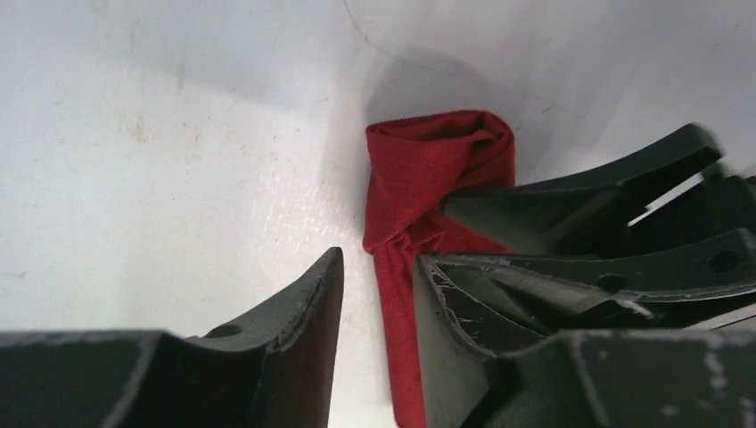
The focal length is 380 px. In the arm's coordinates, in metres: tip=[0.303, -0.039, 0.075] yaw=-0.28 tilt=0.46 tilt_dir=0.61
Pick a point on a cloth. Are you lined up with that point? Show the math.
Cloth: at (439, 153)
Going straight down, the gripper lands at: (339, 188)
Offset right in the image: about 0.041 m
Offset up in the image: about 0.027 m
Image right, in the arm's axes = (cos(yaw), sin(yaw)) = (cos(-0.28), sin(-0.28)) = (0.961, -0.276)
Image up, in the arm's axes = (-sin(yaw), cos(yaw)) = (0.276, 0.961)
Move = offset right * image right + offset up * image up = 0.041 * (0.961, -0.276) + 0.027 * (0.276, 0.961) = (0.047, 0.015) m
New position = tip + move = (0.303, -0.039) + (0.047, 0.015) = (0.350, -0.024) m
Length of the move = sqrt(0.047^2 + 0.015^2) = 0.049 m
Lined up (within 0.02 m)? 0.049 >= 0.02, so no
